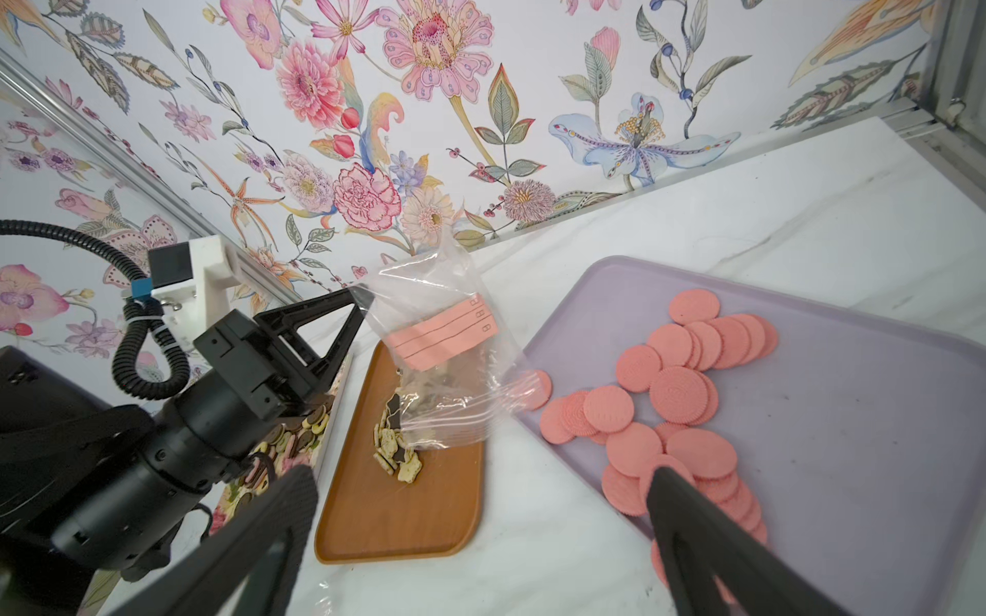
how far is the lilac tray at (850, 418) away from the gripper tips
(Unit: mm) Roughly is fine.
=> About 288 millimetres
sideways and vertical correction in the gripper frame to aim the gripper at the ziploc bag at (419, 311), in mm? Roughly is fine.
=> 52 millimetres left, 46 millimetres down
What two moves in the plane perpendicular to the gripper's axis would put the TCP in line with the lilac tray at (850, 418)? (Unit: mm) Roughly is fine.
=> 250 millimetres right, 87 millimetres down
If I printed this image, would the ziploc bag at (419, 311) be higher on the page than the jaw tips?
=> Yes
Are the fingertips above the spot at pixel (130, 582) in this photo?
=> Yes
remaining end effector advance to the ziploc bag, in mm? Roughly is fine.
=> About 179 millimetres
